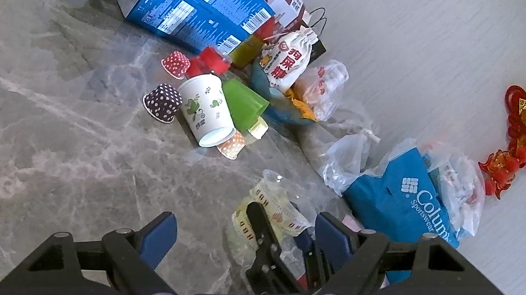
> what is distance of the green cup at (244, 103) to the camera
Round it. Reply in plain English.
The depth of the green cup at (244, 103) is 0.49 meters.
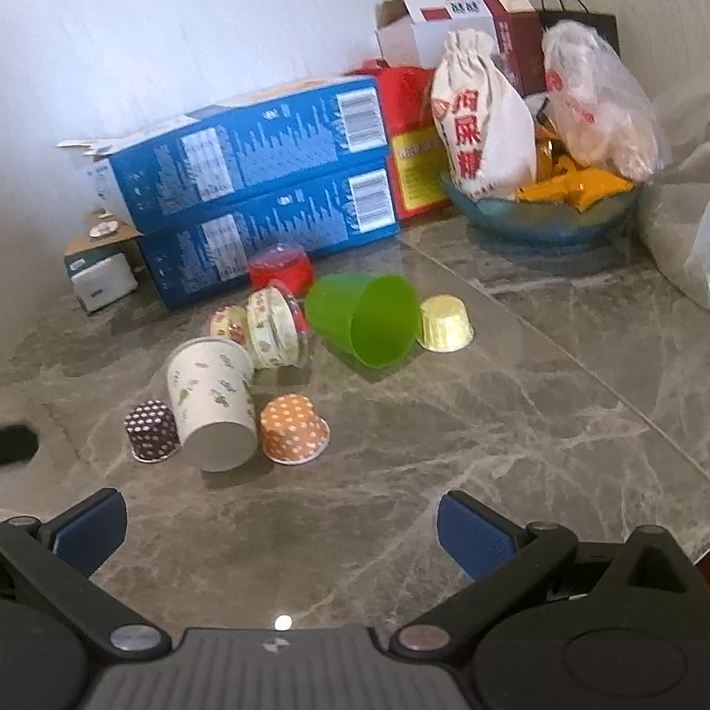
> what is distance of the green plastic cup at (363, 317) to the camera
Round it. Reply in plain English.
The depth of the green plastic cup at (363, 317) is 0.37 meters.
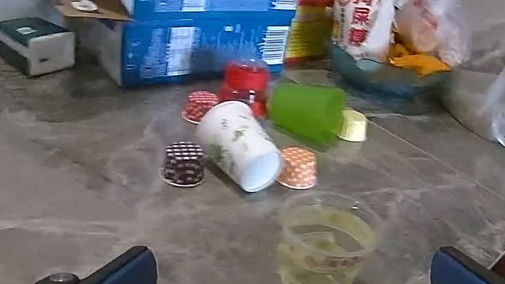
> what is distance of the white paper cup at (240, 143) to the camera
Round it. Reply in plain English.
The depth of the white paper cup at (240, 143) is 0.44 meters.
